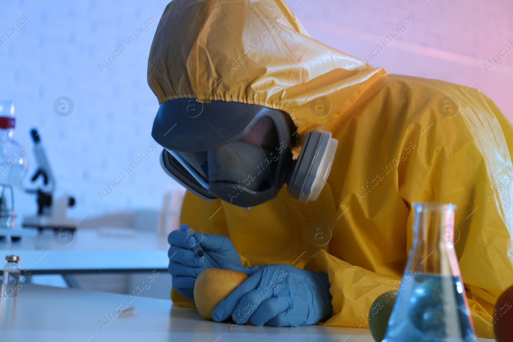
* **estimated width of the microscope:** 5.9 inches
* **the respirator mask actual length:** 9.8 inches
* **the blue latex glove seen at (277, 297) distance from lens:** 33.3 inches
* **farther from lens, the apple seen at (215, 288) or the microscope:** the microscope
